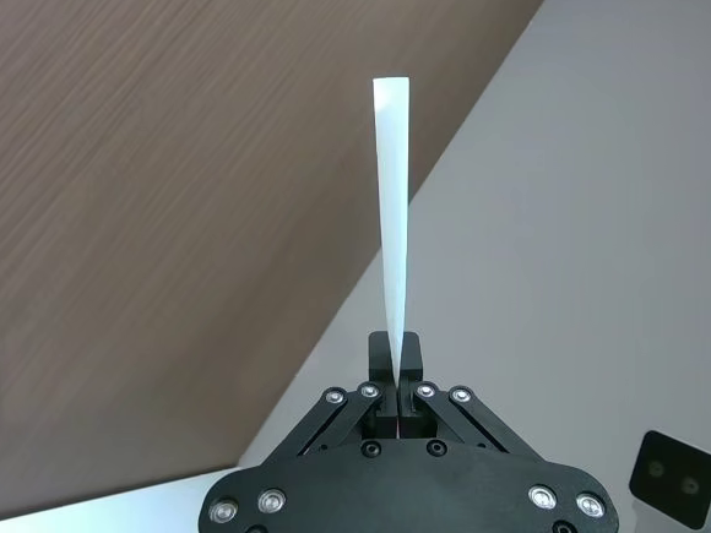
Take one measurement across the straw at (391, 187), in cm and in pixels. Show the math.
Real size ≈ 8.7 cm
Edge pixels: (391, 77), (391, 353)
Size in pixels = 353 − 77 = 276 px
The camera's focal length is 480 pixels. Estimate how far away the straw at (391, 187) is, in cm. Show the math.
Depth = focal length × real size / size in pixels = 480 × 8.7 / 276 = 15.1 cm
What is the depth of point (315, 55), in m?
0.430
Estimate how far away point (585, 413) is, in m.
0.652
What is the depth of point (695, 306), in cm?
63.5
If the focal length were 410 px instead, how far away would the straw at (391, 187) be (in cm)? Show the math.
Depth = focal length × real size / size in pixels = 410 × 8.7 / 276 = 12.9 cm
